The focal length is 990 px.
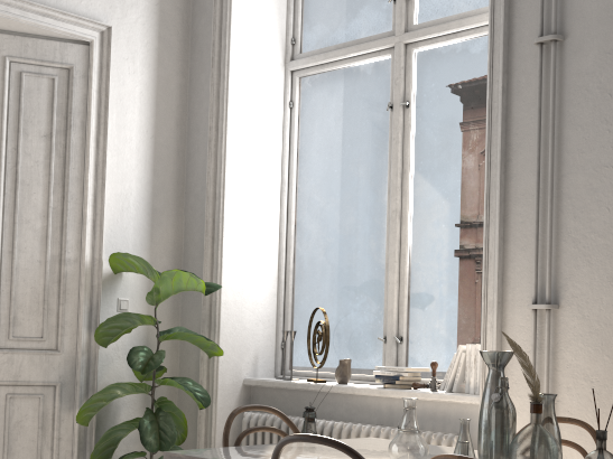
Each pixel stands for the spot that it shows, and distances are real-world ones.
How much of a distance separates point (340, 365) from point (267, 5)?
2.28m

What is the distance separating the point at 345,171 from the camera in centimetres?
587

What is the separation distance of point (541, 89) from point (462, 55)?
105cm

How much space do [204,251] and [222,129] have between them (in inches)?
28.5

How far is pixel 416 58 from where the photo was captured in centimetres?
559

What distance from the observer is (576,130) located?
4.30 meters

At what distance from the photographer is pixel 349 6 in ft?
19.6

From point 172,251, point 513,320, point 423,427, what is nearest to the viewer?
point 513,320

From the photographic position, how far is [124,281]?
5705mm

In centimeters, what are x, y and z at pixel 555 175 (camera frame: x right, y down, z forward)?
(107, -23, 434)

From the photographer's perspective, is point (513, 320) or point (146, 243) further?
point (146, 243)

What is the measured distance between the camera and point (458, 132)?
5342mm

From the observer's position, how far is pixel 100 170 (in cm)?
560

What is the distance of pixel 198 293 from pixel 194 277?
707 millimetres

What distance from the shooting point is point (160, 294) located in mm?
5375

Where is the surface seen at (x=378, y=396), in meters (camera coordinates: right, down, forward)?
(0.38, 0.89, 5.22)

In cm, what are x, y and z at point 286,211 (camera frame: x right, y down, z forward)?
(-13, -11, 613)

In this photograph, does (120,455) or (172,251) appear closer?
(120,455)

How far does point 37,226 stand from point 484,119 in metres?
2.48

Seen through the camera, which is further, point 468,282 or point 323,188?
point 323,188

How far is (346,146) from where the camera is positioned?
19.3ft

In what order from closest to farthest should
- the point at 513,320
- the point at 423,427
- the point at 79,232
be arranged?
the point at 513,320 → the point at 423,427 → the point at 79,232

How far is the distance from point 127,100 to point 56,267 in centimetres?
107
